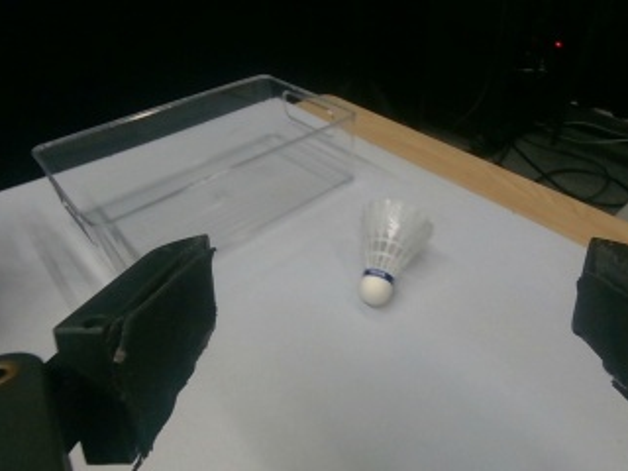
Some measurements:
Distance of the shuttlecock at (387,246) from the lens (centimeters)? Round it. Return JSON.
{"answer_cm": 33}
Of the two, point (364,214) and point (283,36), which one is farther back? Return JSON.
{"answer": "point (283,36)"}
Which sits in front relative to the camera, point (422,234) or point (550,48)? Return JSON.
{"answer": "point (422,234)"}
